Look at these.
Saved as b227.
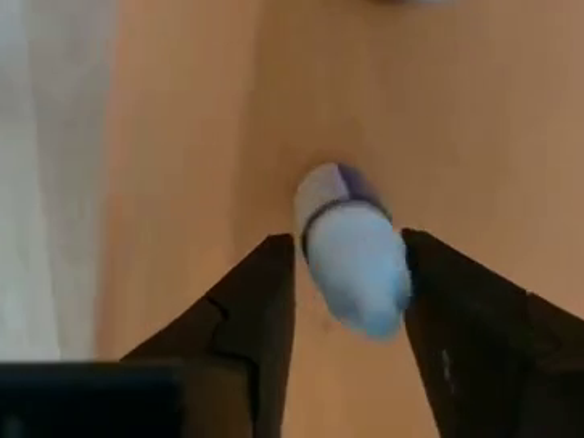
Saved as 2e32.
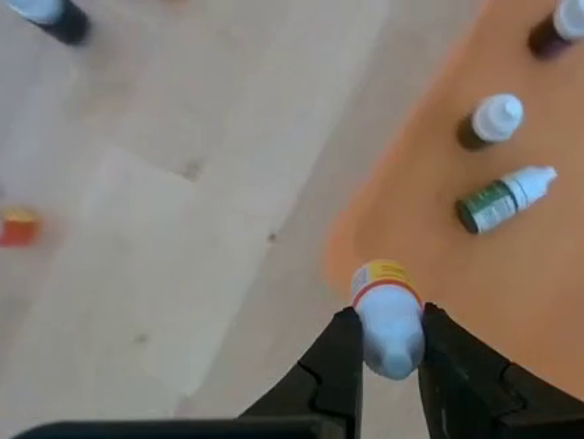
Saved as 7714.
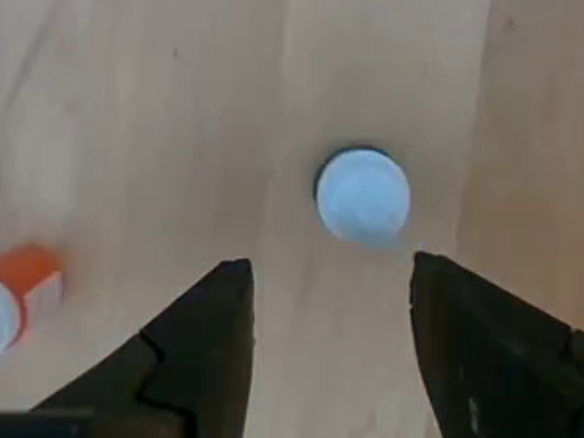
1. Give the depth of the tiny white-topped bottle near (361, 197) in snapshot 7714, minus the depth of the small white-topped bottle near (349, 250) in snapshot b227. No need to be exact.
38 mm.
